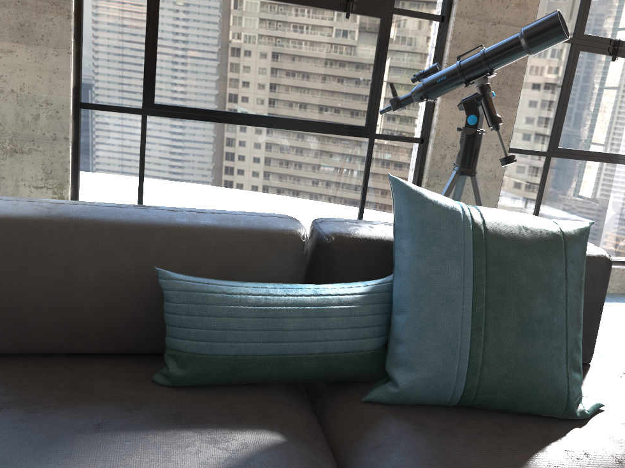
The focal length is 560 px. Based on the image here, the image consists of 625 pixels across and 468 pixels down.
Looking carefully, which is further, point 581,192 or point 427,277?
point 581,192

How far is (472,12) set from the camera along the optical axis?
285cm

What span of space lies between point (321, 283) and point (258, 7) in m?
1.76

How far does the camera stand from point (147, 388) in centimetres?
115

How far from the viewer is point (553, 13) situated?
2096 mm

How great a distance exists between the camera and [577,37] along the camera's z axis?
3.10m

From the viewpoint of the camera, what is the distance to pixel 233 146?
2.81 metres

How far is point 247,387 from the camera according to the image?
3.94 ft

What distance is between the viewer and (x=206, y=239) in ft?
4.20

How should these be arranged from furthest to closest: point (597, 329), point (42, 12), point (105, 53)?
point (105, 53) → point (42, 12) → point (597, 329)

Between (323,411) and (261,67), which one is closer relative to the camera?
(323,411)

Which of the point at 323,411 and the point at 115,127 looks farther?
the point at 115,127

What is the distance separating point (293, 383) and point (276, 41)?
6.26ft

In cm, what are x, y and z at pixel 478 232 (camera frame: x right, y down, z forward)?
(37, 0, 125)

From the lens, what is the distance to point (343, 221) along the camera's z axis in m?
1.48

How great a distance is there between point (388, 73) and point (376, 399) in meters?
2.09

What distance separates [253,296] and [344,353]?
0.77 feet

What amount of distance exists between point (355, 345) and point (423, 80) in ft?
5.10

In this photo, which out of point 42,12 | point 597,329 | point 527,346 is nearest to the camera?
point 527,346

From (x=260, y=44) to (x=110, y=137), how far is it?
0.84 metres

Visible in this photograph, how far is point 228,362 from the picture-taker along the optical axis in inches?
45.2

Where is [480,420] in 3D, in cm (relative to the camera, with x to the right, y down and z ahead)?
(34, 38, 116)

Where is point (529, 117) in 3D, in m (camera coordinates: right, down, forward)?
(1.22, -0.65, 3.17)
